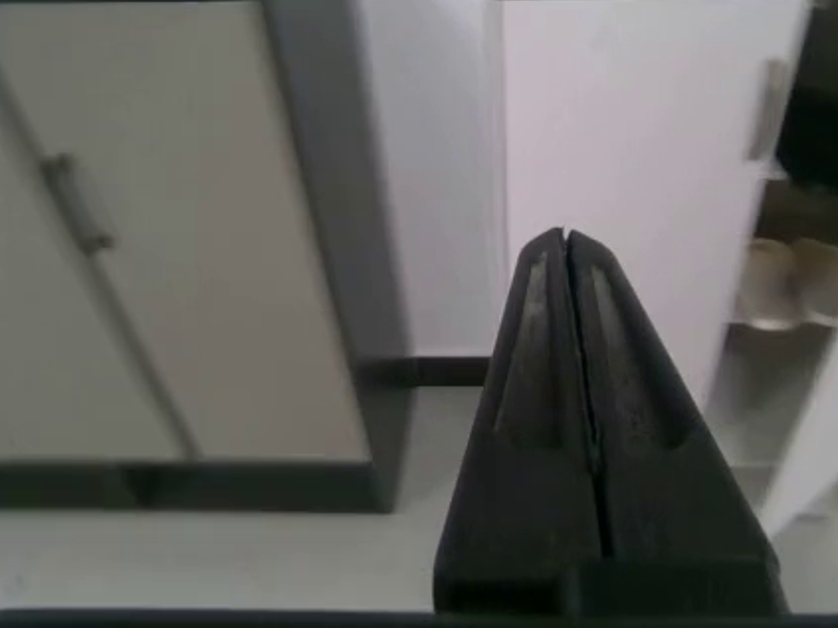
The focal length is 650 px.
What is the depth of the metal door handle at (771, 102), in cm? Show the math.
Real size ≈ 9.4 cm
Opposite edges: (761, 158), (780, 60)
Size in the image = √((780 − 761)² + (158 − 60)²) = 100 px
Depth = focal length × real size / size in the image = 650 × 9.4 / 100 = 61.1 cm
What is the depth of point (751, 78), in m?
0.591
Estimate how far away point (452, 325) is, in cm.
120.2
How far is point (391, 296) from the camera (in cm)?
105.4
